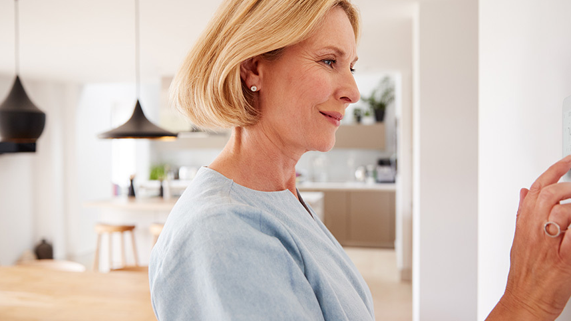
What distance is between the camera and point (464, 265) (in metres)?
2.80

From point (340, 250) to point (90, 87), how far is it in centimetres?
659

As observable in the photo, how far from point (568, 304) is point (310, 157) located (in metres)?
6.96

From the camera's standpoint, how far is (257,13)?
74 centimetres

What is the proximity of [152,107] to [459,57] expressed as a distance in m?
6.61

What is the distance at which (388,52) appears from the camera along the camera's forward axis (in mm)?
4394

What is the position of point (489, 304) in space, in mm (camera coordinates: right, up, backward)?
(582, -410, -1223)

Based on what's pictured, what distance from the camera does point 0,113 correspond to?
2.48m

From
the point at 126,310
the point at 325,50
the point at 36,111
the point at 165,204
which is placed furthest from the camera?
the point at 165,204

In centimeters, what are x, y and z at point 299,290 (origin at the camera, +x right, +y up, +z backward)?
(2, -19, -63)

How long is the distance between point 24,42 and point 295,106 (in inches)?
162

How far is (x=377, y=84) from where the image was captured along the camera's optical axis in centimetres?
754

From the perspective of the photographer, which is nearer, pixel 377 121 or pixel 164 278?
pixel 164 278

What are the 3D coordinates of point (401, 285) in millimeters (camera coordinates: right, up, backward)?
(1289, -1386, -4794)

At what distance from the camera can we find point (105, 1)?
2911mm

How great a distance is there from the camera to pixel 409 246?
16.2ft

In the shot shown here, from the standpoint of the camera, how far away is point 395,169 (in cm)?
689

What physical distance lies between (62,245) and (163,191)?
6.48 feet

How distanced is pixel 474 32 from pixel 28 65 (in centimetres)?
473

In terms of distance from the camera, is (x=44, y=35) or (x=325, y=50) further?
(x=44, y=35)

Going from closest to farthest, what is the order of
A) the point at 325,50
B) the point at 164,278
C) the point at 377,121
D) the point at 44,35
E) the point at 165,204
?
the point at 164,278
the point at 325,50
the point at 44,35
the point at 165,204
the point at 377,121

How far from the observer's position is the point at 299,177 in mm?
7171

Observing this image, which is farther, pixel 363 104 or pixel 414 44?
pixel 363 104
